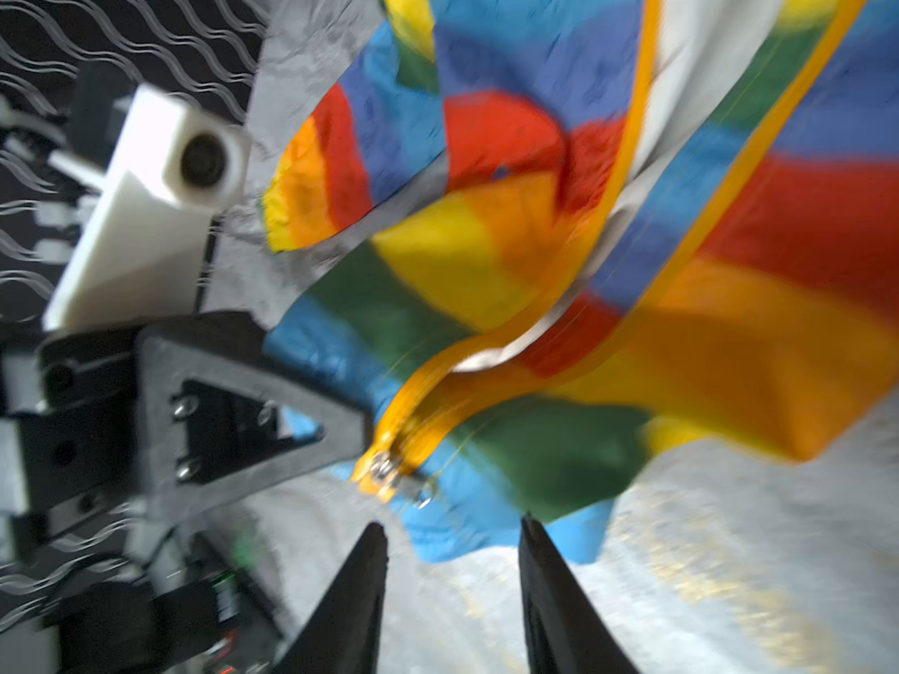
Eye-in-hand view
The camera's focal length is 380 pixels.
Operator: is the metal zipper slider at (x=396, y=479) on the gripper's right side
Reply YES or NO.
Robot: NO.
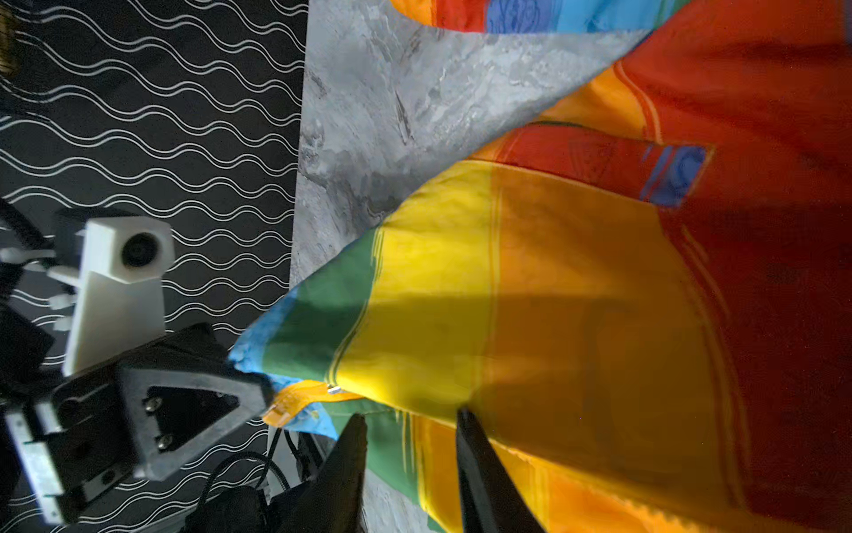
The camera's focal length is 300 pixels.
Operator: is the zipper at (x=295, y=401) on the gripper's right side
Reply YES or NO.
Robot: NO.
